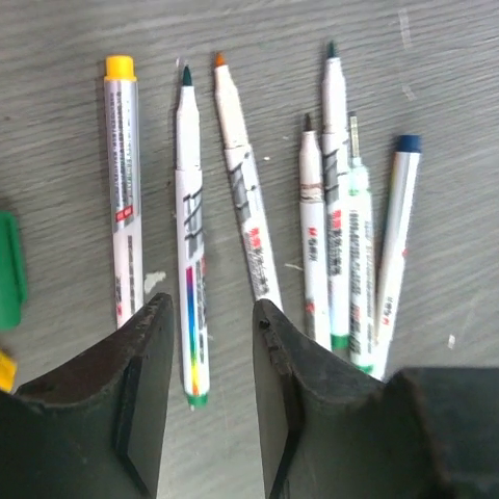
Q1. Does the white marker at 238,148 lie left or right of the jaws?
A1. right

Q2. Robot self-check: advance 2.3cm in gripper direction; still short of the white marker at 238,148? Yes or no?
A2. yes

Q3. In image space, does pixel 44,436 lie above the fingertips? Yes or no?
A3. no

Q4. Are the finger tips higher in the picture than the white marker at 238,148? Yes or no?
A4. no

